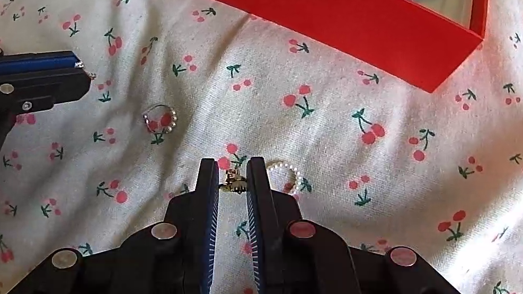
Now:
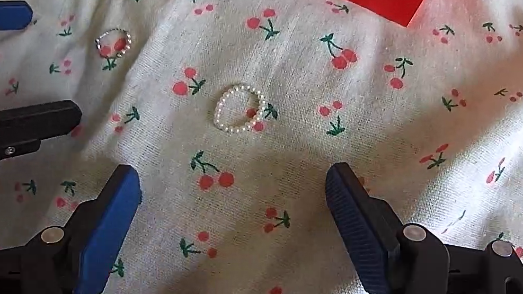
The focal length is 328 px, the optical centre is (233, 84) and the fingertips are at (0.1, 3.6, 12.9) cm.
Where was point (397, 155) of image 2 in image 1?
[415, 221]
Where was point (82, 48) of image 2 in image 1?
[124, 117]
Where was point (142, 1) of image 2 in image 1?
[182, 76]
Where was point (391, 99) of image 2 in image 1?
[413, 171]
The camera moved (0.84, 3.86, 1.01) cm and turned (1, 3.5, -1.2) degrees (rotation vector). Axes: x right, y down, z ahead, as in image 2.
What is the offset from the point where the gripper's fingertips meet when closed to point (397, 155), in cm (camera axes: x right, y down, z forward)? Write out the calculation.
In image 1: (415, 221)
Lens distortion: too large to triangulate
Depth ~ 11.3 cm
Right of the camera ~ 6.3 cm
Down from the camera ~ 2.7 cm
Offset = (right, down, depth) - fingertips = (6.3, 2.7, 11.3) - (0.1, 3.6, 12.9) = (6.2, -0.9, -1.6) cm
Between the fingers? no
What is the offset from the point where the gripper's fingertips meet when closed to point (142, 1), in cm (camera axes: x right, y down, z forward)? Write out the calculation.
In image 1: (182, 76)
Lens distortion: small
Without the rotation = (182, 76) rotated by (-1, -3.5, 1.2) degrees = (161, 80)
Disparity in y = 80 - 1 = 79 px
Pixels from centre = 80 - 84 = -4 px
Depth = (focal length * move down - pixels from centre * move ahead) / disparity = (328 * 3.86 - (-4) * 1.01) / 79 = (1266.08 - (-4.04)) / 79 = 1270.12 / 79 = 16.1 cm
Right of the camera ~ -4.7 cm
Down from the camera ~ -4.3 cm
Offset = (right, down, depth) - fingertips = (-4.7, -4.3, 16.1) - (0.1, 3.6, 12.9) = (-4.8, -7.9, 3.2) cm
Between the fingers? no
